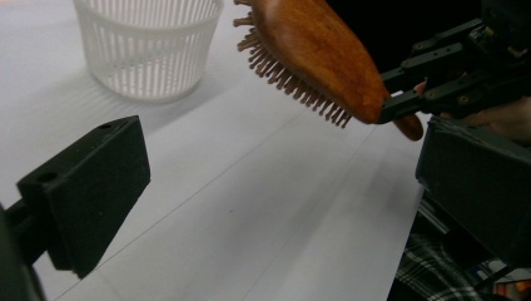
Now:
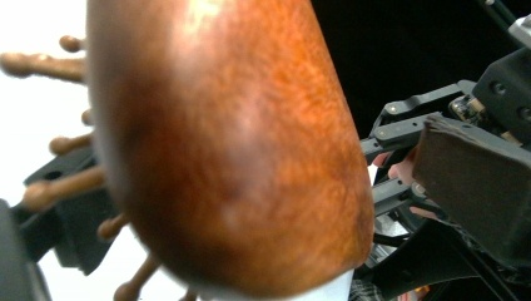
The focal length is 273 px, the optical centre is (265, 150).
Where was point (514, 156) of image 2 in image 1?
moved
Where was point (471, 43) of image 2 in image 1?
out of view
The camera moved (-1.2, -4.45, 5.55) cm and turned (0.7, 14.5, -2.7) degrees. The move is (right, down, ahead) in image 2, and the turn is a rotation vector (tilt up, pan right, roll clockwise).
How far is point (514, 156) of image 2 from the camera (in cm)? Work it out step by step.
Same point in image 1: it moved, so can't triangulate
Estimated depth ≈ 7.8 cm
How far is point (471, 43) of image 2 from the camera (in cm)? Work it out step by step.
Same point in image 1: out of view, so can't triangulate
Estimated depth ≈ 83.2 cm
